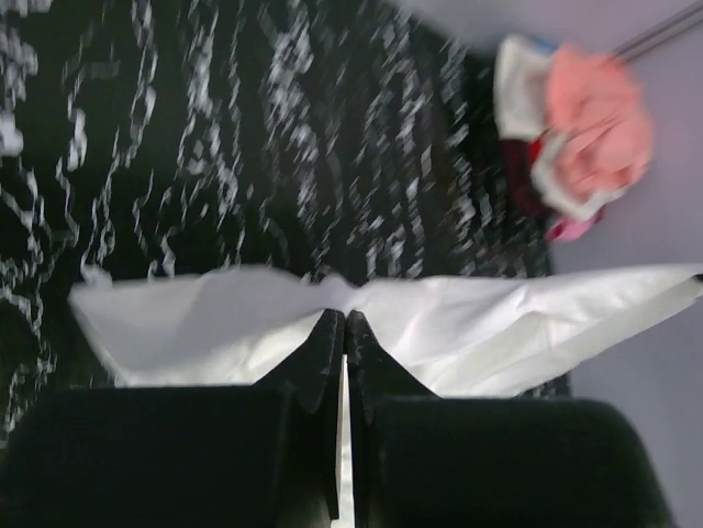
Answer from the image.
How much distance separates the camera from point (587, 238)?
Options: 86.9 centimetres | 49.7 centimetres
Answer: 86.9 centimetres
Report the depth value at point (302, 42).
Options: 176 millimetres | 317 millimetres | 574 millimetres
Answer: 574 millimetres
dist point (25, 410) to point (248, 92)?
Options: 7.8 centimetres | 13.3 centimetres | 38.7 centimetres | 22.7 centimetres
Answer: 38.7 centimetres
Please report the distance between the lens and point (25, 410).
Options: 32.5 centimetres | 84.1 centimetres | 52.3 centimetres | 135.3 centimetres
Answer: 32.5 centimetres
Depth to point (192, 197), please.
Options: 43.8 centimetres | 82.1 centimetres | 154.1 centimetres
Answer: 43.8 centimetres
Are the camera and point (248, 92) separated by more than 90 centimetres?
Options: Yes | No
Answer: No
